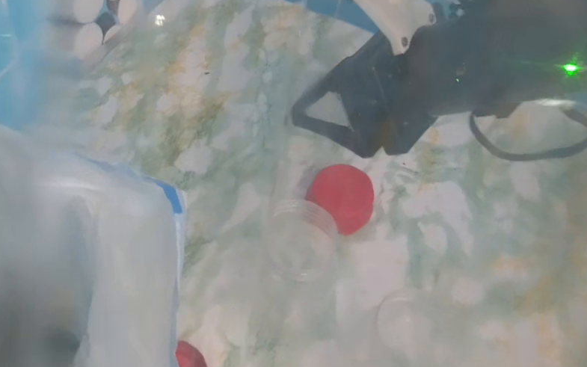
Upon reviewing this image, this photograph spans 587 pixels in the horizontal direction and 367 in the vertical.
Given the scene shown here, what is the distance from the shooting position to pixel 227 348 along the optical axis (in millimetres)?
479

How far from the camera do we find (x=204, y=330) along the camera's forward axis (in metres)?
0.480

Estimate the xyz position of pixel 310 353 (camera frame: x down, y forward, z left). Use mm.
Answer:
(145, 487, -10)

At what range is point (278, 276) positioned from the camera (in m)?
0.515

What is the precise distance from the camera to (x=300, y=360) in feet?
1.585

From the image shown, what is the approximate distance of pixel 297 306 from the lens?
506 mm

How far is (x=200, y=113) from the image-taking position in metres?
0.610

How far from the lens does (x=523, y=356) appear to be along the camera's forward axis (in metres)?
0.506

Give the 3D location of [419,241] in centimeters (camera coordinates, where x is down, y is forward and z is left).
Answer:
(5.1, 54.0, -11.1)

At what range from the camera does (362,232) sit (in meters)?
0.543

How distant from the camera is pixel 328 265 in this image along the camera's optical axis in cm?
52.5
